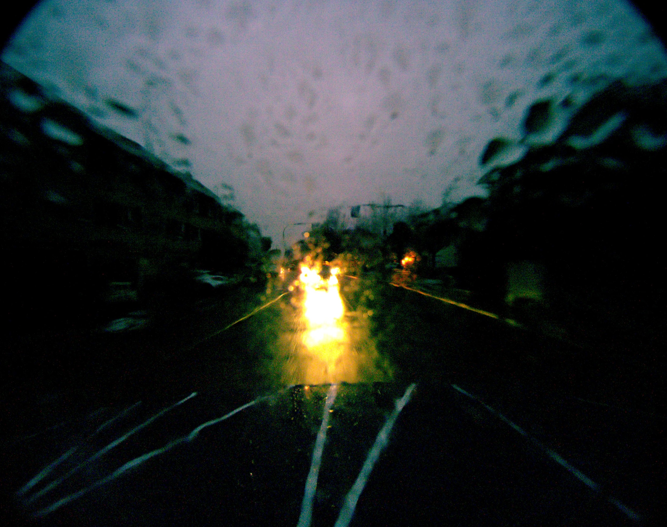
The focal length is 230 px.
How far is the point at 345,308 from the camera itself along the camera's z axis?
9332mm

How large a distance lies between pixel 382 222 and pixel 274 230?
11589 mm

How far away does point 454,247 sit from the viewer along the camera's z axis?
124ft

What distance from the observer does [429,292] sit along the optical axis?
12612 mm

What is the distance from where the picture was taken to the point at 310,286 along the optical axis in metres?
20.0

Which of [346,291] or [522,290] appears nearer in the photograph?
[522,290]

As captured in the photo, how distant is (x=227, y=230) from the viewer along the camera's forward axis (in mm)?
25243

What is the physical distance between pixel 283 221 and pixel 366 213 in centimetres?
871

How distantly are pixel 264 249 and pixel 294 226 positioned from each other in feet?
102

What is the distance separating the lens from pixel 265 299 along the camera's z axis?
12.2 m

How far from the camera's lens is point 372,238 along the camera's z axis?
24.5 metres

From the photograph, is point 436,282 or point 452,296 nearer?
point 452,296

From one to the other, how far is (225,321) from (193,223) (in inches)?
583

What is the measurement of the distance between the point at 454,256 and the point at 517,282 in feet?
111

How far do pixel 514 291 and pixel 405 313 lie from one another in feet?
10.9

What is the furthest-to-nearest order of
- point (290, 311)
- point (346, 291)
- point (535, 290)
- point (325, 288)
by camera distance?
point (325, 288), point (346, 291), point (290, 311), point (535, 290)

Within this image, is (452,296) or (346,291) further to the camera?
(346,291)

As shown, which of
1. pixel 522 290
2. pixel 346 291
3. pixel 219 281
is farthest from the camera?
pixel 346 291

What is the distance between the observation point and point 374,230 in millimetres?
28257

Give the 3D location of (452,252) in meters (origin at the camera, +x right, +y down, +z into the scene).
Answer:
(19.26, -2.31, 38.27)

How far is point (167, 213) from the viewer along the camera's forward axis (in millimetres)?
15831

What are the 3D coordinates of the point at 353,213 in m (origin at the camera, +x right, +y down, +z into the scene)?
(1.57, -4.34, 19.33)

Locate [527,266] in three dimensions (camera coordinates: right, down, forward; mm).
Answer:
(6234, 2, 7584)
